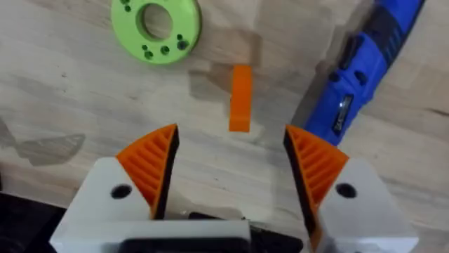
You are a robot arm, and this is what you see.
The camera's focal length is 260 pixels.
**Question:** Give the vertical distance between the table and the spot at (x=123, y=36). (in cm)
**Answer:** around 2.0 cm

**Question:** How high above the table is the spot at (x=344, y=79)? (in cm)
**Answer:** around 3.7 cm

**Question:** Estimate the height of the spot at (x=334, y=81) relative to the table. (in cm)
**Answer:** around 3.2 cm

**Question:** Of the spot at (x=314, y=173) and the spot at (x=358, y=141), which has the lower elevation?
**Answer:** the spot at (x=358, y=141)

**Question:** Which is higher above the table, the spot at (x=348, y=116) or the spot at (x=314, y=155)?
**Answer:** the spot at (x=314, y=155)

